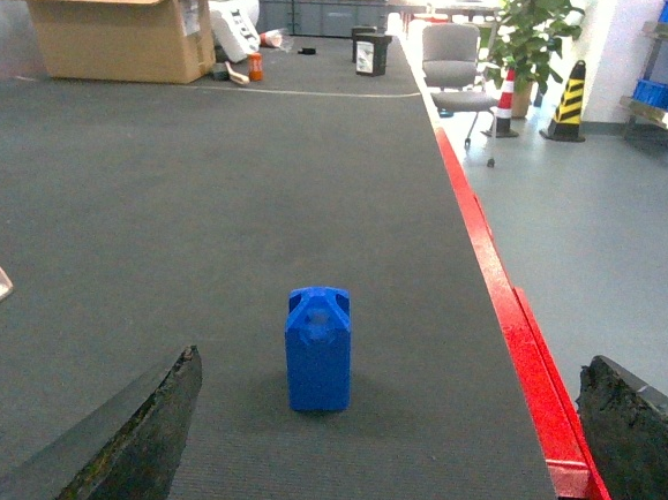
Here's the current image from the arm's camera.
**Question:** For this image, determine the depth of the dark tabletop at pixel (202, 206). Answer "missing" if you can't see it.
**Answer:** 0.684 m

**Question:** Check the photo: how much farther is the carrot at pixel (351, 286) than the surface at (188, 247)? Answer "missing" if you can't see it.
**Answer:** missing

